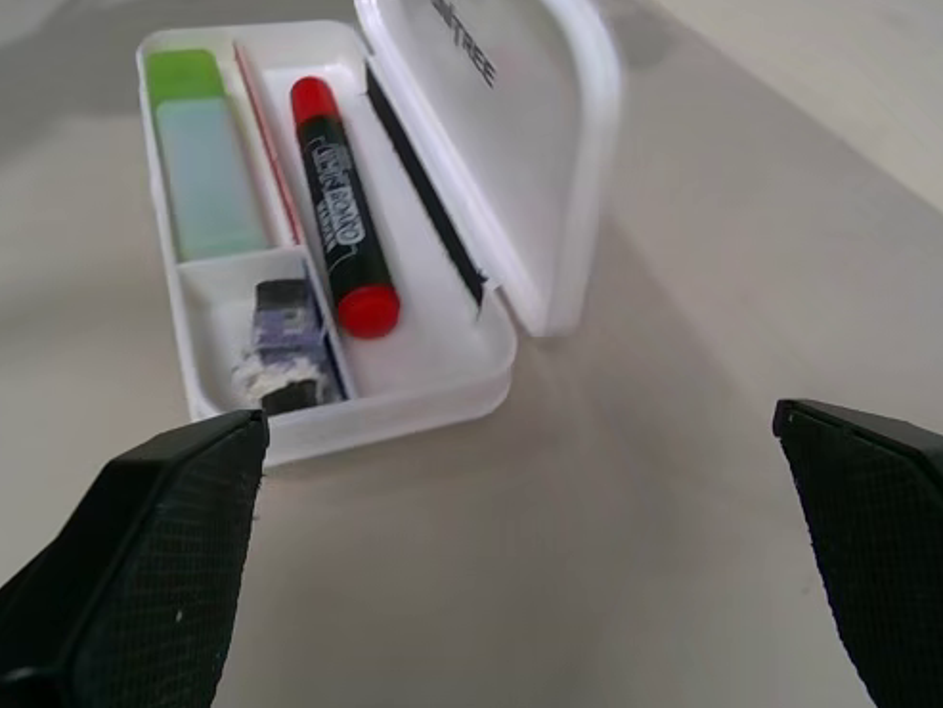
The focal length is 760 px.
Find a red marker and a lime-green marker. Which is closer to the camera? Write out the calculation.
Red marker: pixel (364, 291), depth ≈ 21.3 cm
Lime-green marker: pixel (215, 205), depth ≈ 24.5 cm
Comparison: 21.3 < 24.5
Closer to the camera: red marker
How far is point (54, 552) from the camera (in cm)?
6.3
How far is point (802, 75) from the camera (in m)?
0.378
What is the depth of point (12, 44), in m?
0.318
